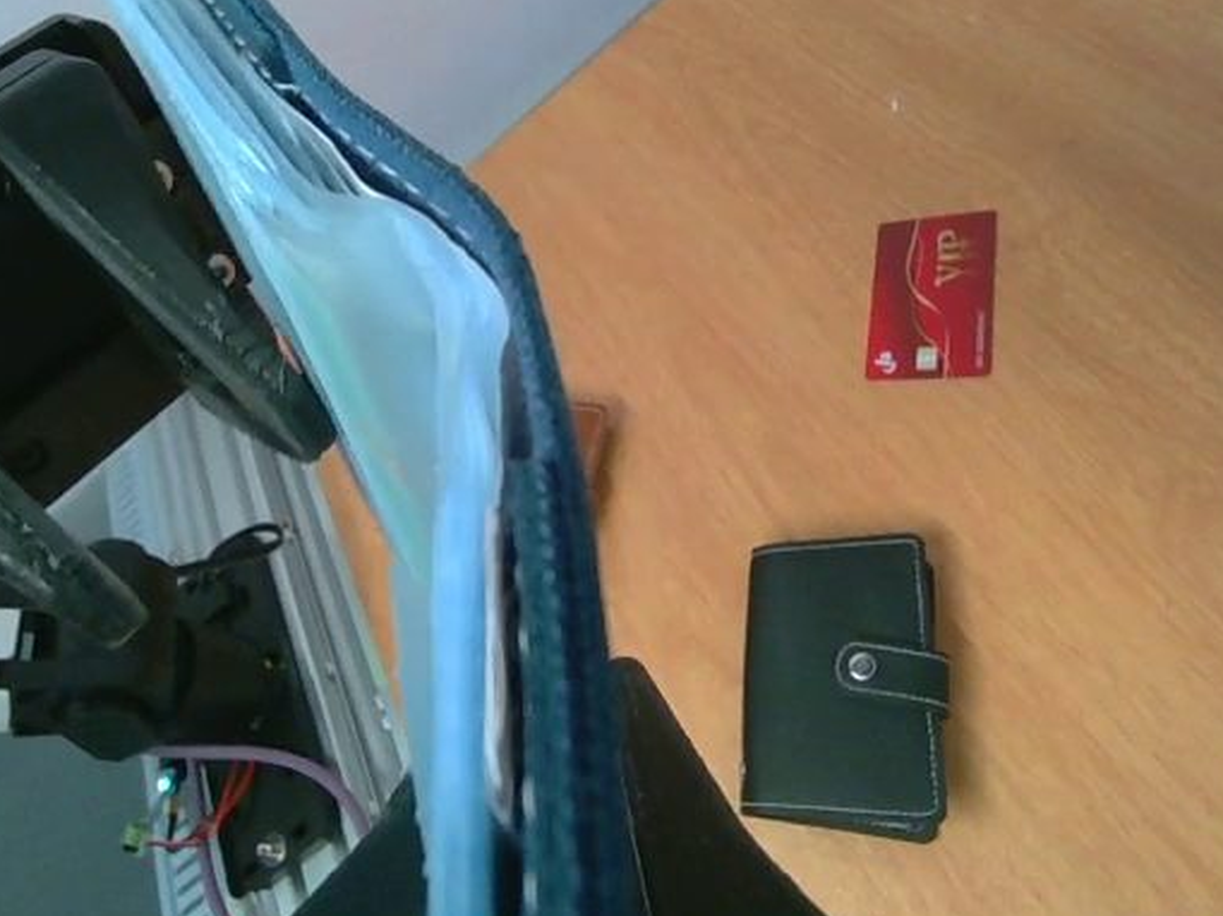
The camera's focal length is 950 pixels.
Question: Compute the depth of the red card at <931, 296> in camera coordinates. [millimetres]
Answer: 428 millimetres

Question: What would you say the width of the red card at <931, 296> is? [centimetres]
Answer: 5.3 centimetres

